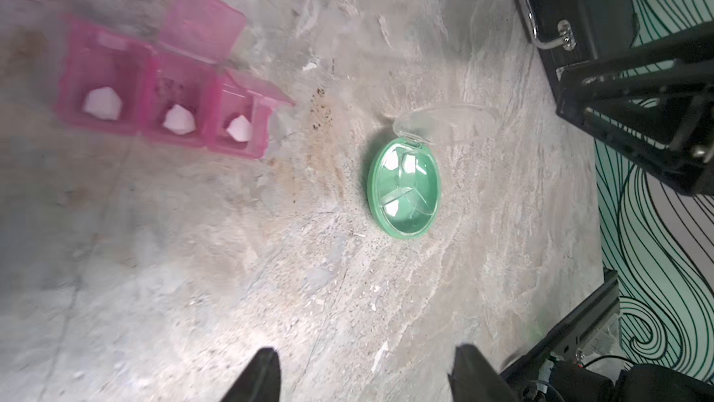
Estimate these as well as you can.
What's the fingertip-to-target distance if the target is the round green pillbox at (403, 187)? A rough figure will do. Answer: 16 cm.
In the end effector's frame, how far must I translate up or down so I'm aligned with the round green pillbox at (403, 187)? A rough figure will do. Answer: Down 4 cm.
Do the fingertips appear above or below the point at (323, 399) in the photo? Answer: Above.
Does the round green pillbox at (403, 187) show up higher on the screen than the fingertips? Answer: Yes.
